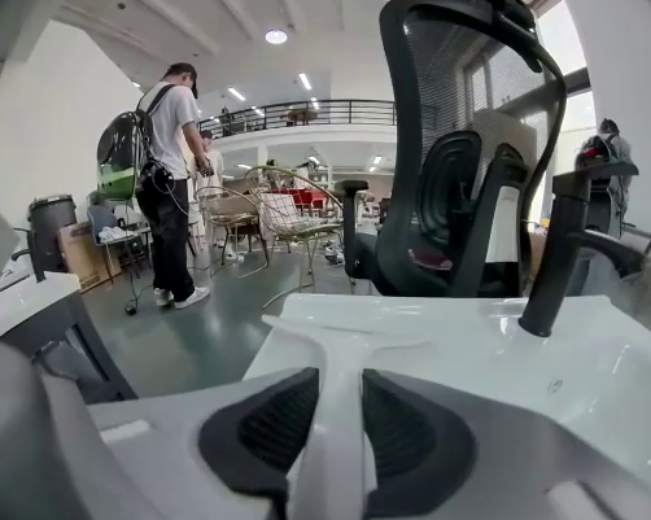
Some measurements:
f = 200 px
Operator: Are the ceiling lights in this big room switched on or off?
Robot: Switched on
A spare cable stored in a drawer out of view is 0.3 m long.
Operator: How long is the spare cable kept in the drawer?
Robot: The spare cable is 0.3 m long.
Operator: Work out how much farther the spot at 282,252 lies from the camera than the spot at 304,234 does. Roughly is fine. Use a full sentence.
Robot: The range offset of the spot at 282,252 beyond the spot at 304,234 is 138 centimeters.
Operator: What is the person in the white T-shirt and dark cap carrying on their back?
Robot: A backpack with a green lower part is on the person's back.
Operator: camera distance: the spot at 488,385 less than the railed mezzanine at 300,112? Yes or no?
Robot: yes
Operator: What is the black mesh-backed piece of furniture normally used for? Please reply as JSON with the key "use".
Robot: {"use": "sitting at a desk"}
